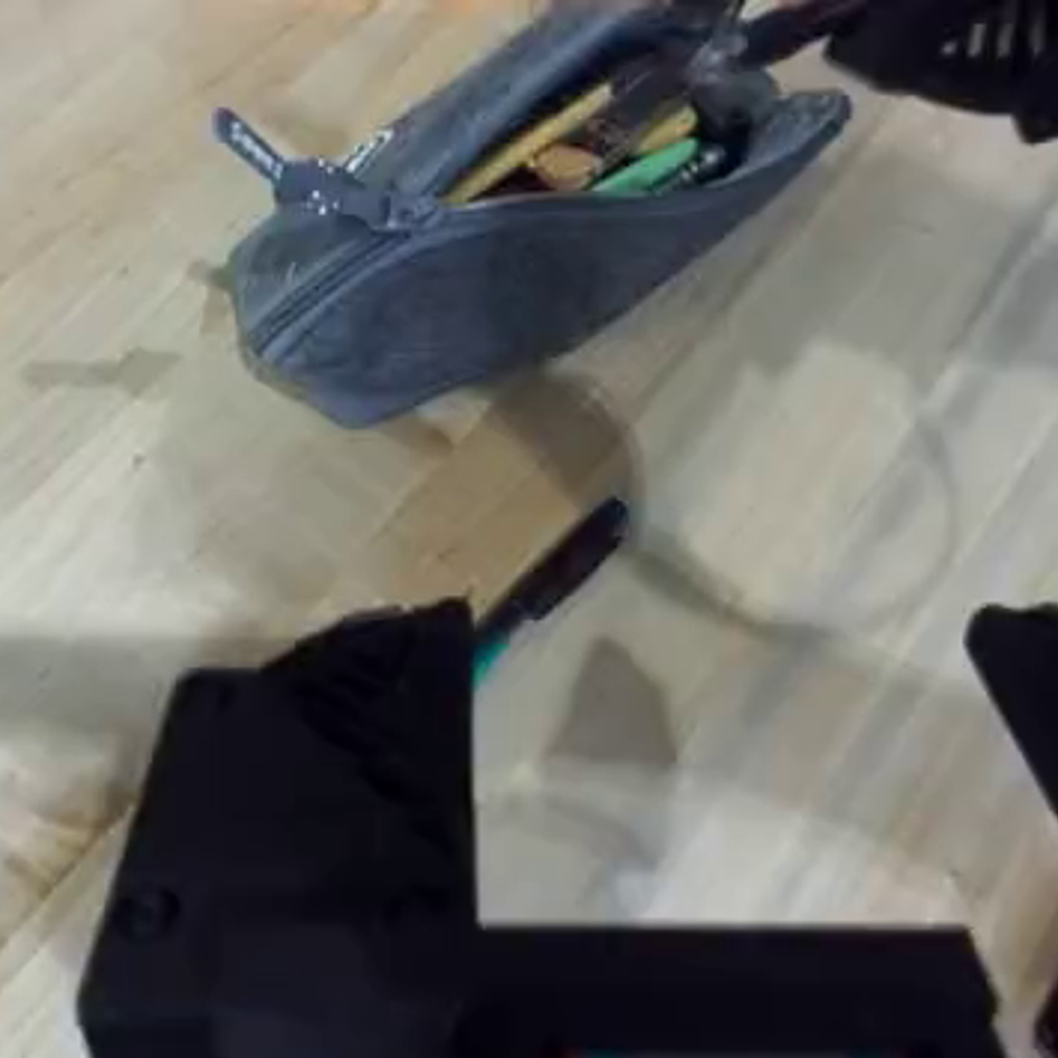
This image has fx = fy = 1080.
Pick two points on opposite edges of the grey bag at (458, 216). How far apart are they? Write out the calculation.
Actual size ≈ 22.7 cm
Edges: (234, 286), (843, 97)
Size in the image = √((843 - 234)² + (286 - 97)²) = 638 px
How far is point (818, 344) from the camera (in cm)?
45.6
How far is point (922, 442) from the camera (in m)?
0.46
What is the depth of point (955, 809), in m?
0.43
